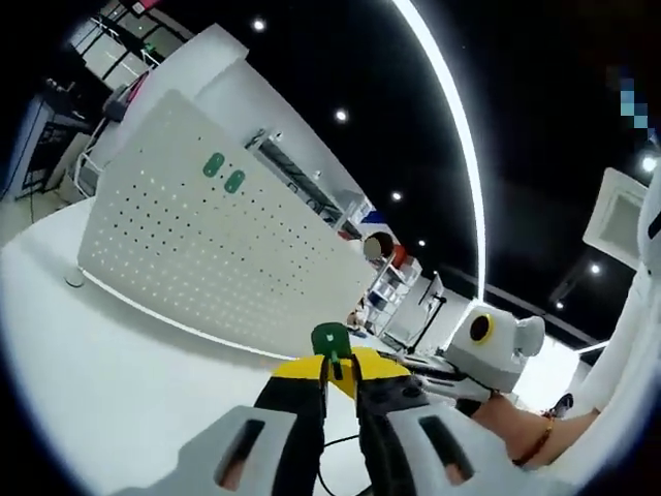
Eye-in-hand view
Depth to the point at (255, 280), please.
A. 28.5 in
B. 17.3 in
B.
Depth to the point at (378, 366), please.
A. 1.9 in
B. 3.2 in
B.
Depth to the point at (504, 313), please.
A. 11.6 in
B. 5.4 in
B.
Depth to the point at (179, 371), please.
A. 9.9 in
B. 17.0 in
A.
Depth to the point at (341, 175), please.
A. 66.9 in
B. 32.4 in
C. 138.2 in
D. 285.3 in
C.
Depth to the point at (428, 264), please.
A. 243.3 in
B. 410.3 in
A.
